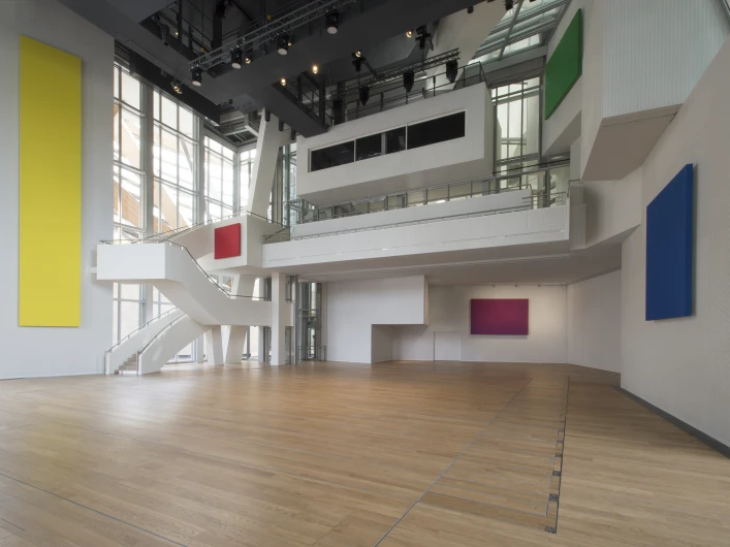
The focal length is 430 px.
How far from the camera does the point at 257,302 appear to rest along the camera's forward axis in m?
16.3

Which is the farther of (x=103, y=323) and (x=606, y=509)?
(x=103, y=323)

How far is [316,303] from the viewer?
19463 mm

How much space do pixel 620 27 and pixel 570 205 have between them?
5042 mm

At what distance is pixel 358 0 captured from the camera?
1069cm

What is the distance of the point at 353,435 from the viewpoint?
5717 millimetres

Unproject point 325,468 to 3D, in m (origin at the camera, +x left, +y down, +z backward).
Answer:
(0.39, 1.94, -4.32)

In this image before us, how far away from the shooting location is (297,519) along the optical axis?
124 inches

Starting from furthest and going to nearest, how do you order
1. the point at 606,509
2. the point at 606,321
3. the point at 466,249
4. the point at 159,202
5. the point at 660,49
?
the point at 159,202 > the point at 606,321 > the point at 466,249 > the point at 660,49 > the point at 606,509

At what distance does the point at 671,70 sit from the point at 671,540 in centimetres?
633

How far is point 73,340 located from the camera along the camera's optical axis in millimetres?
13451

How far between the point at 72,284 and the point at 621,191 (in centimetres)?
1547

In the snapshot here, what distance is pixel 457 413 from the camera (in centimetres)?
735

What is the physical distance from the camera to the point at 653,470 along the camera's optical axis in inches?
173

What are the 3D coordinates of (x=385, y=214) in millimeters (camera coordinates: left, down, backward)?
(-696, -2026, -14828)

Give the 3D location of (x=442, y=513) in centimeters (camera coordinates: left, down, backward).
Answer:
(-58, 181, -328)

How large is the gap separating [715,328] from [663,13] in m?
4.54

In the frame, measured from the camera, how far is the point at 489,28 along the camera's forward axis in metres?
13.2

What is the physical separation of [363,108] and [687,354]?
15498 millimetres

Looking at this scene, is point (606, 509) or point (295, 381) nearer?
point (606, 509)

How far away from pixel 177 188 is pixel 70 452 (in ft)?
53.9

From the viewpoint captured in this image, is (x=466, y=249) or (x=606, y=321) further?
(x=606, y=321)

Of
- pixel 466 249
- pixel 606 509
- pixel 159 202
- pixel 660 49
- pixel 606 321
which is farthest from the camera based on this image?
pixel 159 202
